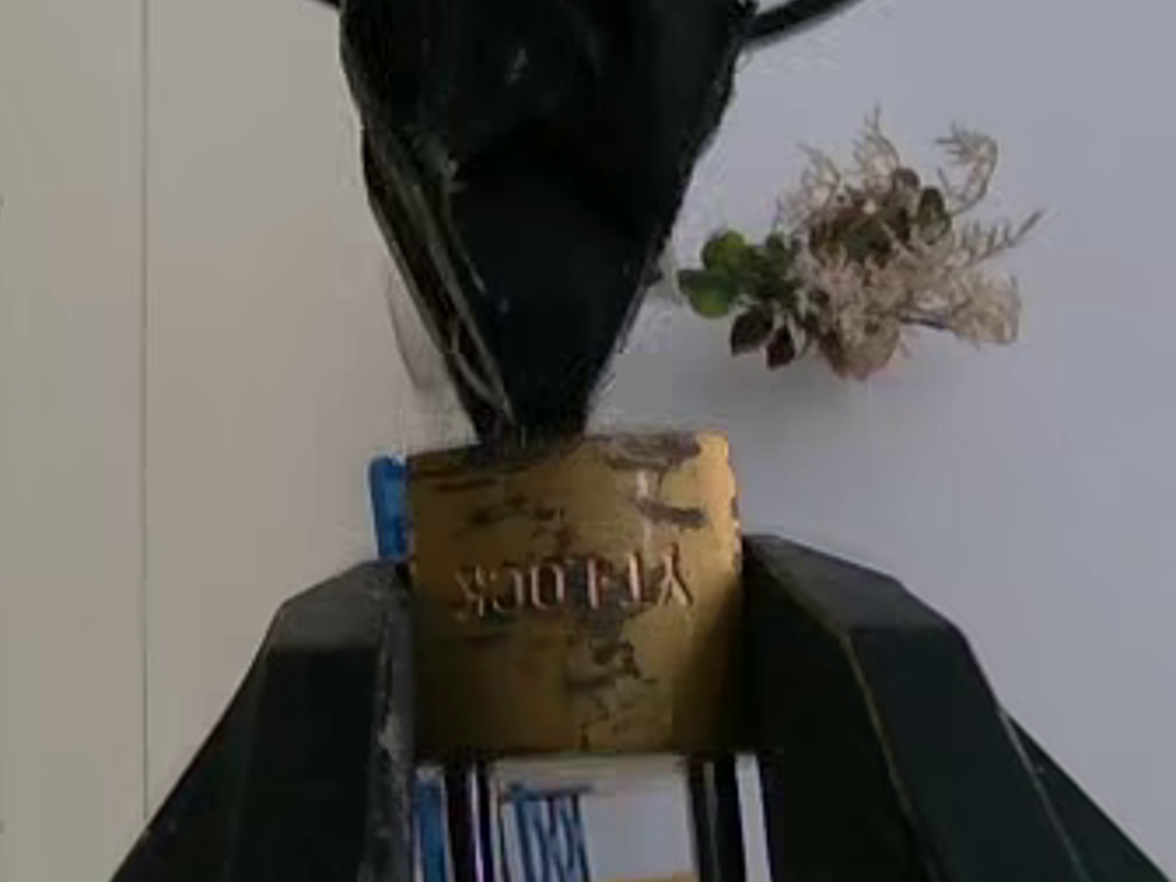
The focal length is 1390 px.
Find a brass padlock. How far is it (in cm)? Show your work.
Location: (575, 568)
Edges: (415, 602), (737, 592)
Apparent size = √((737 − 415)² + (602 − 592)²) = 322 px
Physical size ≈ 2.3 cm
Depth = focal length × physical size ÷ apparent size = 1390 × 2.3 ÷ 322 = 9.9 cm
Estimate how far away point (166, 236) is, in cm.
40.2
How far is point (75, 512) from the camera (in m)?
0.321
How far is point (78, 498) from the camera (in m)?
0.322
